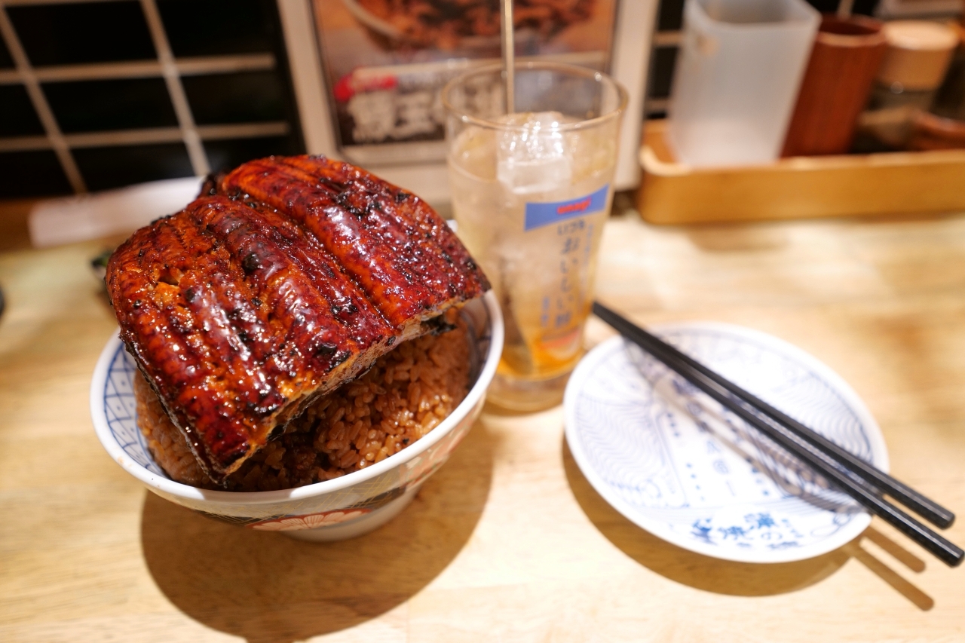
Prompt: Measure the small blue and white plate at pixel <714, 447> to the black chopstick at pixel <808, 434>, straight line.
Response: Estimated: 1.7 inches.

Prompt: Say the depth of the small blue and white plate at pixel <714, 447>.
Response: 13.5 inches.

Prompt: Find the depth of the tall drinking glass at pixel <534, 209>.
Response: 12.4 inches or so.

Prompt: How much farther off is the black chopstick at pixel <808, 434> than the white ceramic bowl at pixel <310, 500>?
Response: That's about 2.7 inches.

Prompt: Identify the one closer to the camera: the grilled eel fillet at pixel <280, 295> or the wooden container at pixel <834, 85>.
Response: Closer: the grilled eel fillet

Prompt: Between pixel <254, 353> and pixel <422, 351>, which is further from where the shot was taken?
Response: Pixel <422, 351>, I'd say.

